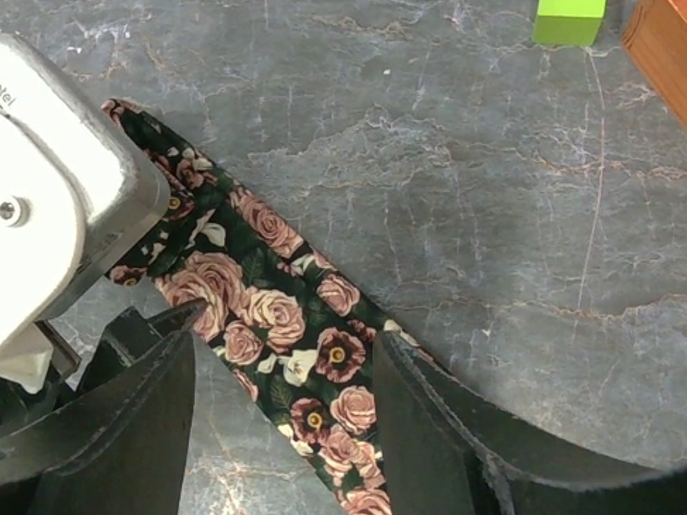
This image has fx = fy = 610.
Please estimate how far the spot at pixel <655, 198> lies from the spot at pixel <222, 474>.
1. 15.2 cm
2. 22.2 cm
2
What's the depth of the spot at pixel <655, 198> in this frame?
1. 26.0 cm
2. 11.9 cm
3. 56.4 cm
1
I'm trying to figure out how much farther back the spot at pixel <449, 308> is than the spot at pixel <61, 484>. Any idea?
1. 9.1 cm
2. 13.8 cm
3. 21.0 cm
3
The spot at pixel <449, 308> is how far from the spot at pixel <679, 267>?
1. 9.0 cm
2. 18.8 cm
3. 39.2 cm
1
